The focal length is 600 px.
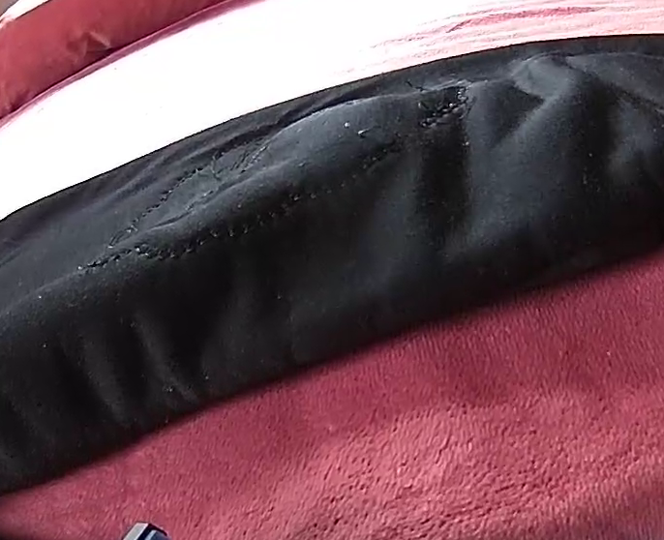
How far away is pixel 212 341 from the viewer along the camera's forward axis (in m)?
0.151

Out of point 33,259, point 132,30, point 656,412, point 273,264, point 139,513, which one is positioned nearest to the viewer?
point 656,412

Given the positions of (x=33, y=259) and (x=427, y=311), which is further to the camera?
(x=33, y=259)

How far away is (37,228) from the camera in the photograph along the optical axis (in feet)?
0.890

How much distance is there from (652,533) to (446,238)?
0.276 feet

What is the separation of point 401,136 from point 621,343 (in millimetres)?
85

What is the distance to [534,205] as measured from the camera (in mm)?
144

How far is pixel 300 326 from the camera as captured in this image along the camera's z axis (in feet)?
0.480

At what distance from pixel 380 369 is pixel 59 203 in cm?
21.7

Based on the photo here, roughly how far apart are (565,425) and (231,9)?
2.425ft

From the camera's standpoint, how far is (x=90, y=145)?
1.312 ft

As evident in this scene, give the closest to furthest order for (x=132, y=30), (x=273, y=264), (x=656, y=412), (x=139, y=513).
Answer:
(x=656, y=412), (x=139, y=513), (x=273, y=264), (x=132, y=30)

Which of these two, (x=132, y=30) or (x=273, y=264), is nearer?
(x=273, y=264)

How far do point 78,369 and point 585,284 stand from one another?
13.5cm

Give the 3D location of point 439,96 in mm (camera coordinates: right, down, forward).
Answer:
(33, -56, 183)

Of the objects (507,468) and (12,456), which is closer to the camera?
(507,468)

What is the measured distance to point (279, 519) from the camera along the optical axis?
0.119 meters

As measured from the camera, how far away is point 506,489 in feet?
0.350

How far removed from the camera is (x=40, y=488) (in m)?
0.149

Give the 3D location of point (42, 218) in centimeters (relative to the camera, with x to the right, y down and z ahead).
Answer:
(-14.8, -3.1, 27.8)

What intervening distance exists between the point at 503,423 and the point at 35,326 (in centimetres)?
12.8

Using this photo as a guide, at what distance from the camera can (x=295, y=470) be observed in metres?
0.126

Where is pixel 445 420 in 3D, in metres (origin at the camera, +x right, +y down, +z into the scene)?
(0.024, 0.032, 0.122)
